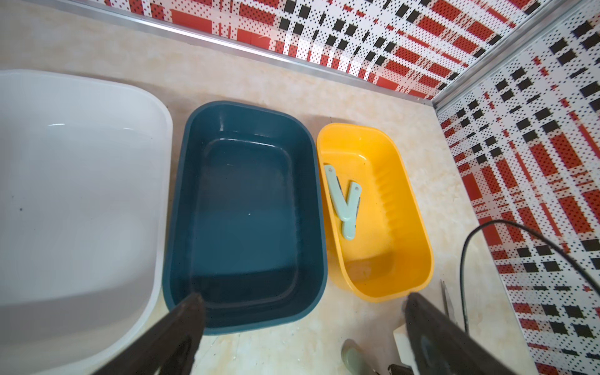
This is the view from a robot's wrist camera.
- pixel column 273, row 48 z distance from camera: 46.4 cm
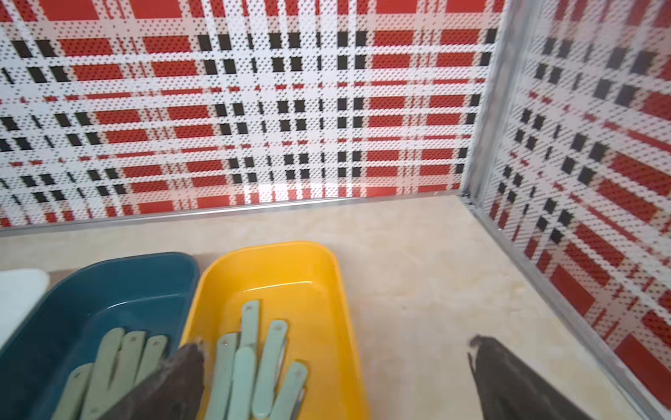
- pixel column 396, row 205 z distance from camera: 57.8 cm
